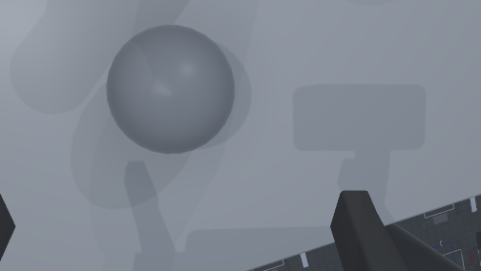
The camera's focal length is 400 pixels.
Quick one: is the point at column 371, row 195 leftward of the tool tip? No.
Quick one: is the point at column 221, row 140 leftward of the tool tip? No.
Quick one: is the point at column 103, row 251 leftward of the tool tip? Yes.
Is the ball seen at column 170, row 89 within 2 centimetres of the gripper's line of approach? Yes.
